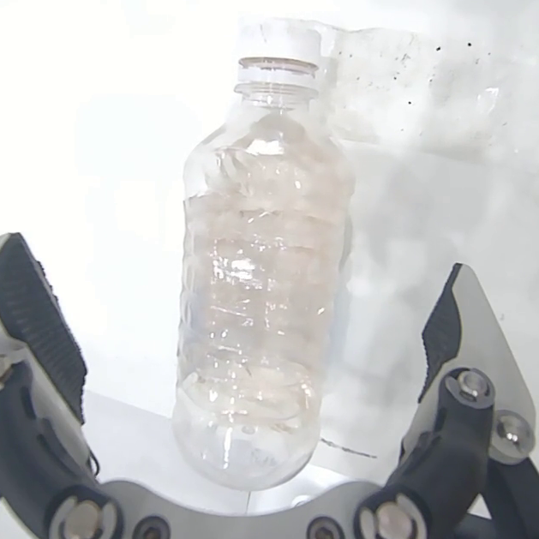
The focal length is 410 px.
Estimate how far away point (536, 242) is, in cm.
17.5
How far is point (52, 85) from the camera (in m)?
0.206
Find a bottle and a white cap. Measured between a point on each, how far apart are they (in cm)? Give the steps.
Bottle: at (271, 179), depth ≈ 13.5 cm
White cap: at (271, 38), depth ≈ 13.8 cm
Difference across the image ≈ 4.9 cm
Depth difference = 13.8 - 13.5 = 0.3 cm
Distance = √(difference across the image² + depth difference²) = √(4.9² + 0.3²) = 4.9 cm
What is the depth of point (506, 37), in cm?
15.7
